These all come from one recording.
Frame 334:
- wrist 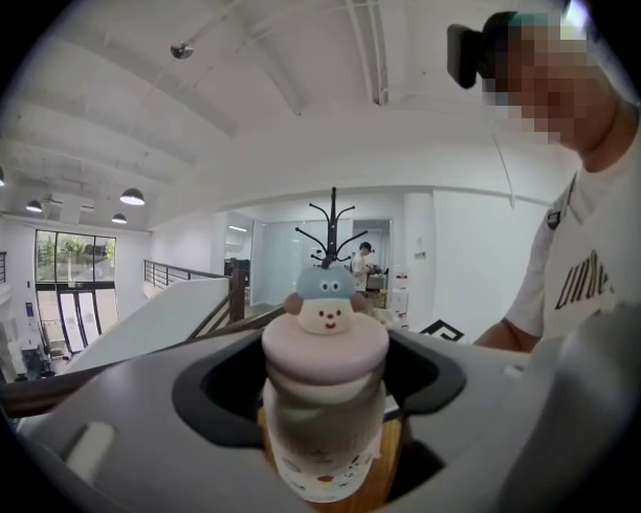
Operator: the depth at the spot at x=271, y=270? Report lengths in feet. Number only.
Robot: 13.7
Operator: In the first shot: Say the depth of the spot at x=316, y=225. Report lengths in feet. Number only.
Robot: 12.4
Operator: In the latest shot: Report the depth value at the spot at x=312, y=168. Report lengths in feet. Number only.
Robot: 5.9
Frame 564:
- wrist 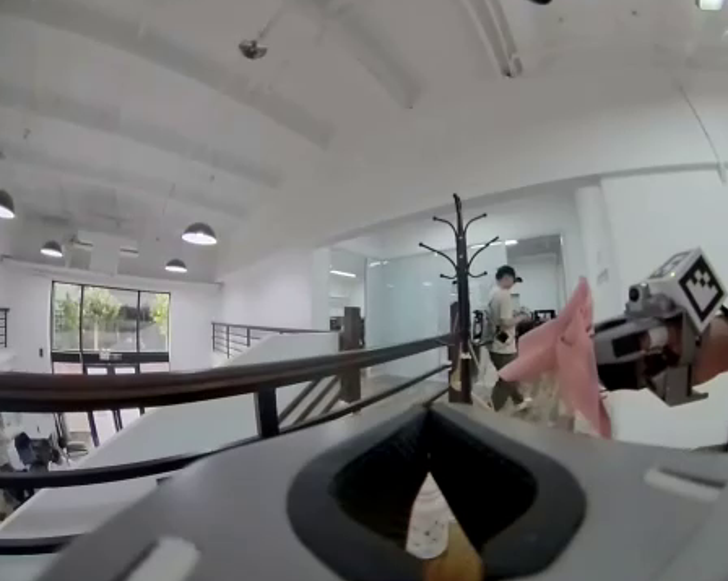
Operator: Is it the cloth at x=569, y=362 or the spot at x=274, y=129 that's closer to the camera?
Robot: cloth at x=569, y=362
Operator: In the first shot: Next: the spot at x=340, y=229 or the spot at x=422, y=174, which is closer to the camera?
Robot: spot at x=422, y=174
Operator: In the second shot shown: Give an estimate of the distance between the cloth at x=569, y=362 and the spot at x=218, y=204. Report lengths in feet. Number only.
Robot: 18.9
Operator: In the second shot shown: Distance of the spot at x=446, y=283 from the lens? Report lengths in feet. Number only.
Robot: 13.0
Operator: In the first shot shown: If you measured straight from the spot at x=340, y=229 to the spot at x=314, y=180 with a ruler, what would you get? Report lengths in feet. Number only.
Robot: 6.3
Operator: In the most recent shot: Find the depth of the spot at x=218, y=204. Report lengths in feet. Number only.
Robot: 15.3
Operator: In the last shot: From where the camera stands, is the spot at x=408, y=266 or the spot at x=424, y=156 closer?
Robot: spot at x=424, y=156
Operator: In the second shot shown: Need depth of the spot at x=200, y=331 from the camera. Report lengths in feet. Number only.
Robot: 20.6
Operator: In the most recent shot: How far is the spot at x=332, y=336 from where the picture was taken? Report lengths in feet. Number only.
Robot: 9.3
